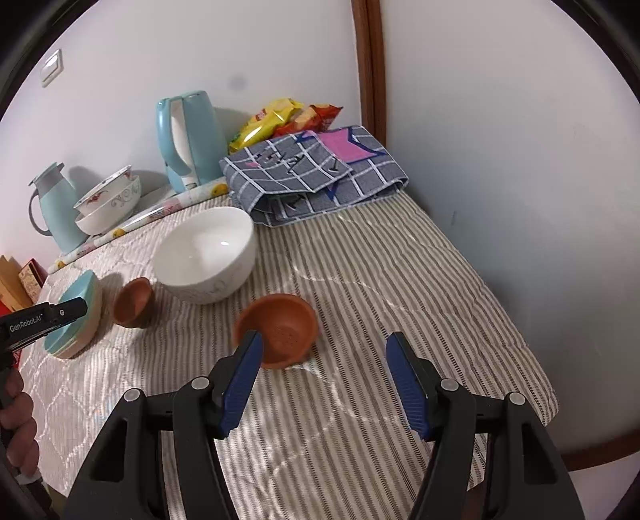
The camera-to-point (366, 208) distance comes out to 34.9 centimetres.
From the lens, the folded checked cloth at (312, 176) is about 35.9 centimetres away.
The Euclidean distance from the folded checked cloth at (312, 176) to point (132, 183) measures 40.2 centimetres.
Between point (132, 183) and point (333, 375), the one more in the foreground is point (333, 375).
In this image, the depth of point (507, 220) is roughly 29.6 centimetres.
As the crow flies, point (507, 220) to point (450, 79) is 25.6 centimetres.
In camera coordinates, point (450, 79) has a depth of 27.8 centimetres.
